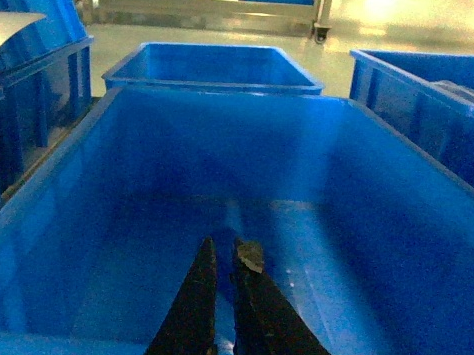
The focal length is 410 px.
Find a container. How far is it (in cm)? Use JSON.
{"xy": [171, 65], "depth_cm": 97.3}
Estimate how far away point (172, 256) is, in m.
0.47
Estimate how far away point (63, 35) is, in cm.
80.2
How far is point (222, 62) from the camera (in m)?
0.96
